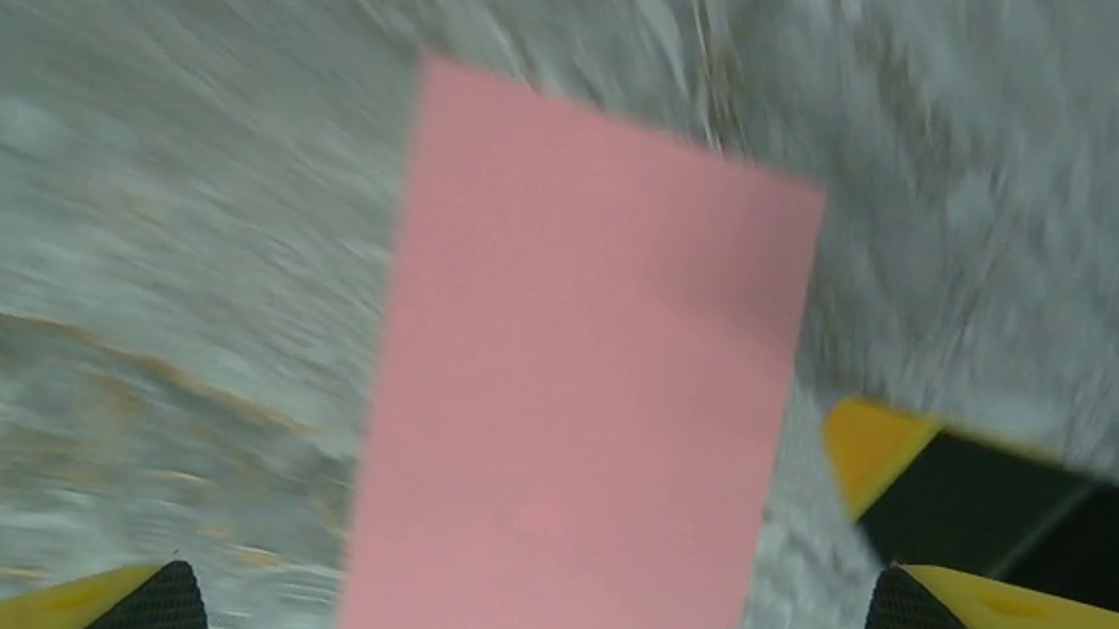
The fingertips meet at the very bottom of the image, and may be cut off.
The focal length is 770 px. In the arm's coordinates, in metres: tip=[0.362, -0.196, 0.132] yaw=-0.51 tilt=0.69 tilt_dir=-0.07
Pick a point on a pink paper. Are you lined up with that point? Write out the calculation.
Pink paper: pixel (599, 278)
Where the gripper would land, going straight down: (242, 396)
Error right in the picture ≈ 0.116 m
Error up in the picture ≈ 0.020 m
Picture right, in the arm's axes = (cos(yaw), sin(yaw)) = (cos(-0.51), sin(-0.51)) = (0.873, -0.488)
Picture up, in the arm's axes = (-sin(yaw), cos(yaw)) = (0.488, 0.873)
Move = error right × picture right + error up × picture up = 0.116 × (0.873, -0.488) + 0.020 × (0.488, 0.873) = (0.111, -0.039) m
Target = tip + move = (0.362, -0.196) + (0.111, -0.039) = (0.473, -0.235) m
Distance to move = √(0.111² + (-0.039)²) = 0.118 m
Lined up (within 0.02 m)? 0.118 ≥ 0.02, so no
